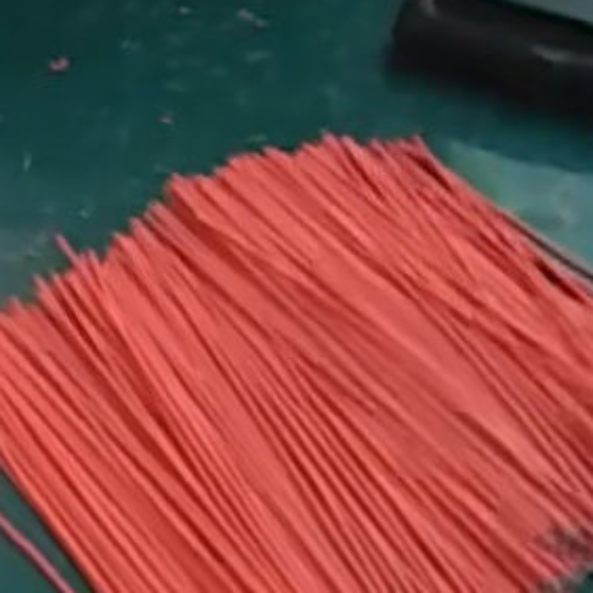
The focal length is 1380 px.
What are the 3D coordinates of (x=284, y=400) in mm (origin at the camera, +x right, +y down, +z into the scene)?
(-3, 25, 333)

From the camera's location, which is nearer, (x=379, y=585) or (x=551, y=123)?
(x=379, y=585)

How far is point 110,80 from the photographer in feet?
1.463

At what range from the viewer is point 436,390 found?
333mm

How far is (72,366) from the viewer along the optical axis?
0.346 m

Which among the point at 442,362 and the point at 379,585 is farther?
the point at 442,362

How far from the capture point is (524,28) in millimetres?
439

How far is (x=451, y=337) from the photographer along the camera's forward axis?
346 millimetres

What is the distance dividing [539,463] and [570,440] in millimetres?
10

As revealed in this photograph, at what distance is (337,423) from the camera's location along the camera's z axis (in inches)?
12.86

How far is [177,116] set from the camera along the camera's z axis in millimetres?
437

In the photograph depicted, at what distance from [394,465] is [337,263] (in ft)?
0.209

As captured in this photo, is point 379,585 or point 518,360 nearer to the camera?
point 379,585

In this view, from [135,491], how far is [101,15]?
8.54 inches

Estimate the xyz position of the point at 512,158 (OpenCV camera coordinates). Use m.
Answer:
(0.071, -0.045, 0.455)

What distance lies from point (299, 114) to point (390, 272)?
99mm

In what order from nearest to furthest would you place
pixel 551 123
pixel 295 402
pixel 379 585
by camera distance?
pixel 379 585 < pixel 295 402 < pixel 551 123

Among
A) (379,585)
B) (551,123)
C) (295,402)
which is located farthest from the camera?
(551,123)

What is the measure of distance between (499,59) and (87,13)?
0.145 m

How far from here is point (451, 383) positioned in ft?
1.098

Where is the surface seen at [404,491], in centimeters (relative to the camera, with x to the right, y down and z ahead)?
(2.4, 4.4, 31.4)

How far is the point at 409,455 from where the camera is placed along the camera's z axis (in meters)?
0.320
